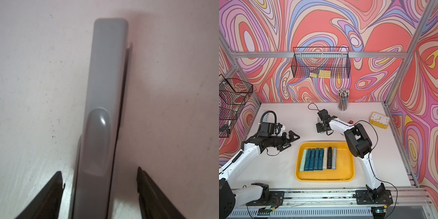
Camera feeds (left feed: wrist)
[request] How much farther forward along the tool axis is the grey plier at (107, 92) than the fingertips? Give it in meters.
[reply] Approx. 0.011 meters.
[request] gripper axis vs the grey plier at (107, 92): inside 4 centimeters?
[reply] No.
